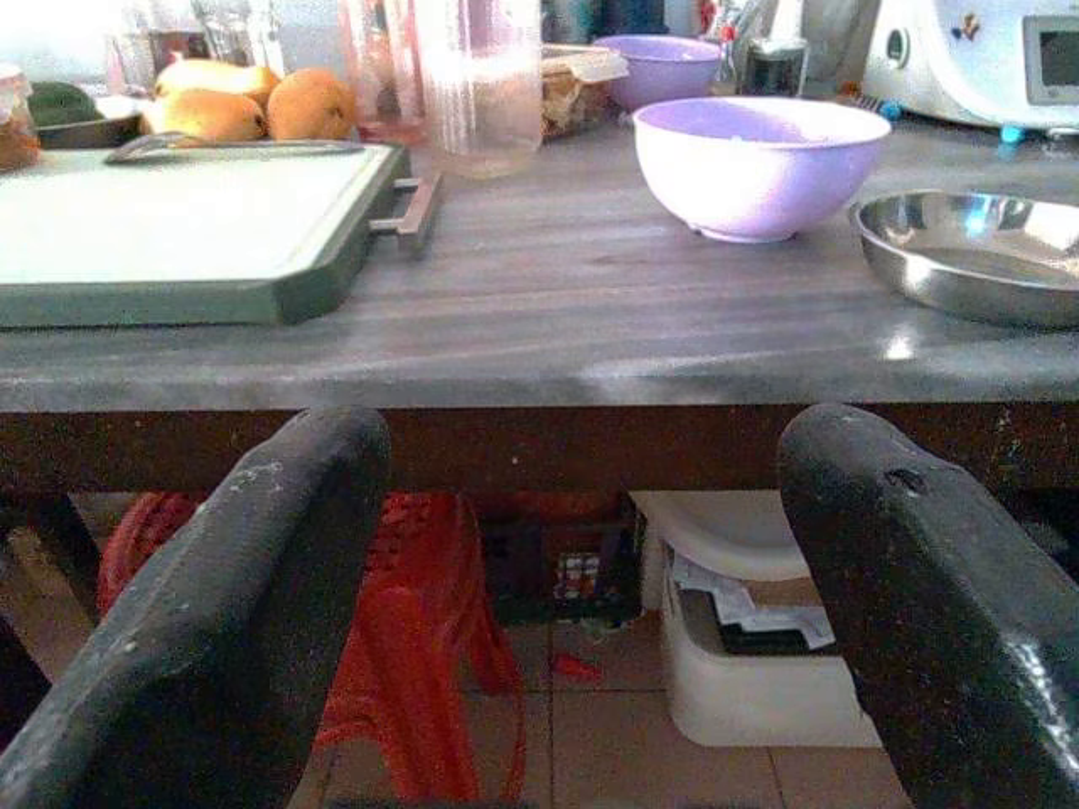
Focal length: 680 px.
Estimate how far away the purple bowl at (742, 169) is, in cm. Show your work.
True span ≈ 12.1 cm
Edges: (641, 169), (870, 169)
Apparent span = 870 - 641 = 229 px
Depth = focal length × true span / apparent span = 680 × 12.1 / 229 = 35.9 cm
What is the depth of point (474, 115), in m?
0.500
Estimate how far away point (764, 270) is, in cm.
36.0
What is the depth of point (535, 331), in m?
0.307
